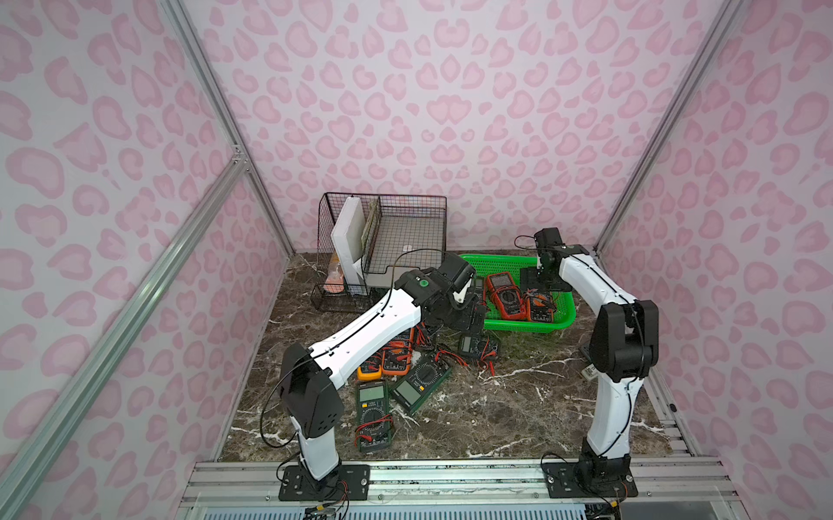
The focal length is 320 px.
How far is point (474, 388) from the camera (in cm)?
89.7
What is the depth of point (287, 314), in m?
1.056
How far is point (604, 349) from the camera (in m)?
0.565
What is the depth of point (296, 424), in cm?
52.1
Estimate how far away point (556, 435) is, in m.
0.817
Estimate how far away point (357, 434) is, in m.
0.795
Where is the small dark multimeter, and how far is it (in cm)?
(483, 347), 92.4 cm
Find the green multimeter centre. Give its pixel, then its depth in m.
(424, 376), 0.887 m
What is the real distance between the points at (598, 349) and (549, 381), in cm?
35.8
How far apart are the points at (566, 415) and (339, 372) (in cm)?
66.0
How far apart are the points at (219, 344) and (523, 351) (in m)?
0.854
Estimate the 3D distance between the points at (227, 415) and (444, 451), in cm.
60.5
